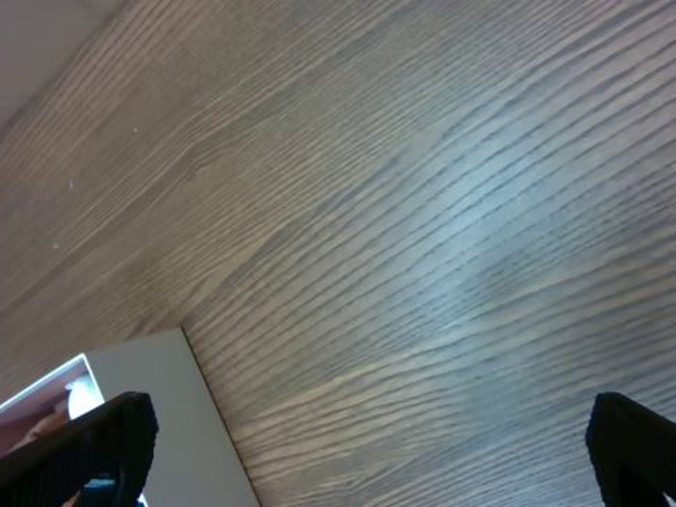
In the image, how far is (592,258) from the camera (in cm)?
26.6

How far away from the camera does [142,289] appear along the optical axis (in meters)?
0.416

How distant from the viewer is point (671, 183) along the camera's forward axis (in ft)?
0.812

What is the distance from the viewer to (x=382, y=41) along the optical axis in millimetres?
315

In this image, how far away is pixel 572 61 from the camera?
0.873 ft

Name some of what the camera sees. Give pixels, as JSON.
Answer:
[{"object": "container", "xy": [159, 409]}]

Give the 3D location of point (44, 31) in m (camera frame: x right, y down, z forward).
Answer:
(-0.253, -0.192, 0.406)

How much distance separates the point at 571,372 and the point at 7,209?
544 millimetres

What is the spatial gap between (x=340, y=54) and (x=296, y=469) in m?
0.316

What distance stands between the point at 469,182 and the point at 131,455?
0.832ft

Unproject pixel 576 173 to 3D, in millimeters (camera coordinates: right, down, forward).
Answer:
(145, -48, 267)

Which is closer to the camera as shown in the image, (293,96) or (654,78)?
(654,78)

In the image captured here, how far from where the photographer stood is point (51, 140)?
0.458 meters

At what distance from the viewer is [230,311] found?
0.378m

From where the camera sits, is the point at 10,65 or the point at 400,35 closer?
the point at 400,35

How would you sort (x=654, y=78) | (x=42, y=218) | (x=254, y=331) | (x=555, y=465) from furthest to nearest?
(x=42, y=218), (x=254, y=331), (x=555, y=465), (x=654, y=78)

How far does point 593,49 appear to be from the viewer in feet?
0.856

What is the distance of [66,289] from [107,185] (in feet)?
0.374
